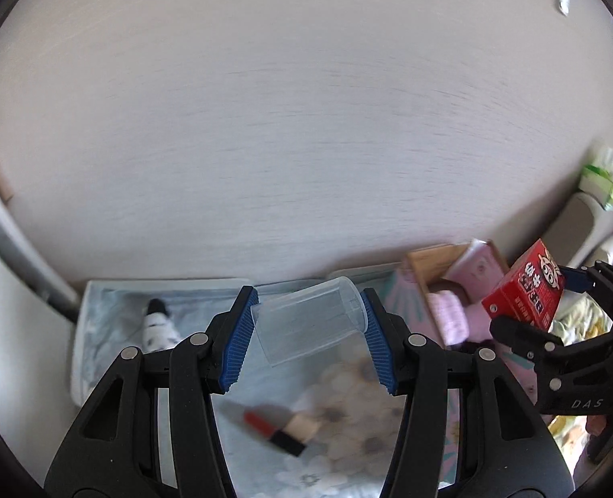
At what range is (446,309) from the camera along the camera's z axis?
10.97 inches

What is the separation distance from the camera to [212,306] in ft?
1.056

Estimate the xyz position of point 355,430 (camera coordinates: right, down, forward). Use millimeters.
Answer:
(63, 237, 253)

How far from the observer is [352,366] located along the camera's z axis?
12.08 inches

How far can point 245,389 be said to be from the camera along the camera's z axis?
27.3cm

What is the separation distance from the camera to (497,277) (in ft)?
1.014

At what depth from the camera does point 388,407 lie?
27.3cm

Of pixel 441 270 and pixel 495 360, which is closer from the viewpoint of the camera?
pixel 495 360

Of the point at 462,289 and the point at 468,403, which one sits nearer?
the point at 468,403

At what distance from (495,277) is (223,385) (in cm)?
41.3

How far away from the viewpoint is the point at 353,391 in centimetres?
28.5

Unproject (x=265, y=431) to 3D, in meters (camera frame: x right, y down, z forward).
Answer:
(-0.050, 0.221, 0.237)

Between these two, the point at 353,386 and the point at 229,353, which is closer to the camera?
the point at 229,353

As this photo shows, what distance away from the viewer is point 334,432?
250 mm

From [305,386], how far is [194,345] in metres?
0.260

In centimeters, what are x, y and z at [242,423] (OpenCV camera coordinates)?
(-8.0, 22.0, 24.6)

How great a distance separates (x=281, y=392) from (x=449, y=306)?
245 millimetres

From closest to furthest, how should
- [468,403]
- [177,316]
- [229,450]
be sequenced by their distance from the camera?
1. [468,403]
2. [229,450]
3. [177,316]

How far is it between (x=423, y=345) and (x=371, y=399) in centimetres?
27.2

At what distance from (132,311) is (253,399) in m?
0.219

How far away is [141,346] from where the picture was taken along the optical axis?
27.8 cm

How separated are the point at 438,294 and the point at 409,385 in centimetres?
26.8

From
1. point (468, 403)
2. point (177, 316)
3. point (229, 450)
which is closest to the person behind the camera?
point (468, 403)
